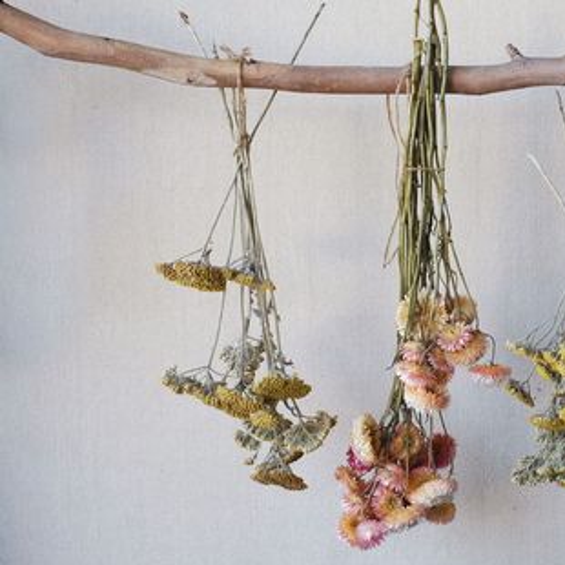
- I need to know if the yellow flower seen at (x=194, y=276) is closer than 2 metres to the camera. (Y/N)
- Y
- Determine whether the spot at pixel (x=57, y=108) is positioned at a distance of less than 0.6 metres from the camera. (Y/N)
- N
- When you look at this picture and think about how far things are from the camera, which would you say is nearer, the pink strawflower bunch seen at (x=394, y=482) or the spot at pixel (x=95, y=166)? Reply in plain English.
- Closer: the pink strawflower bunch seen at (x=394, y=482)
- How far away does the pink flower seen at (x=432, y=493) sit from the point where this was shot in metres? A rough figure will do. Reply in plain English.
- Somewhere near 1.3 metres.
- Compute the norm of the vector from the yellow flower seen at (x=194, y=276) to the pink flower seen at (x=432, y=493). (Unit: metres) A rough figure will do. Reply in plain English.
- My estimate is 0.3 metres.
